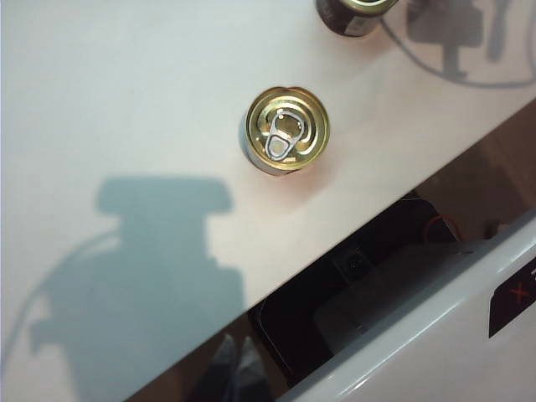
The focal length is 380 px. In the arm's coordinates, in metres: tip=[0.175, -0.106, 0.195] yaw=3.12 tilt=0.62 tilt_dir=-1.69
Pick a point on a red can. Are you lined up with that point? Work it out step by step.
Red can: pixel (284, 131)
Going straight down, the gripper lands at: (243, 282)
Offset right in the picture ≈ 0.023 m
Offset up in the picture ≈ 0.100 m
Picture right, in the arm's axes = (cos(yaw), sin(yaw)) = (cos(3.12), sin(3.12)) = (-1.000, 0.022)
Picture up, in the arm's axes = (-sin(yaw), cos(yaw)) = (-0.022, -1.000)
Move = offset right * picture right + offset up * picture up = 0.023 * (-1.000, 0.022) + 0.100 * (-0.022, -1.000) = (-0.025, -0.099) m
New position = tip + move = (0.175, -0.106) + (-0.025, -0.099) = (0.150, -0.205) m
Length of the move = sqrt((-0.025)^2 + (-0.099)^2) = 0.102 m
Lined up (within 0.02 m)? 0.102 >= 0.02, so no
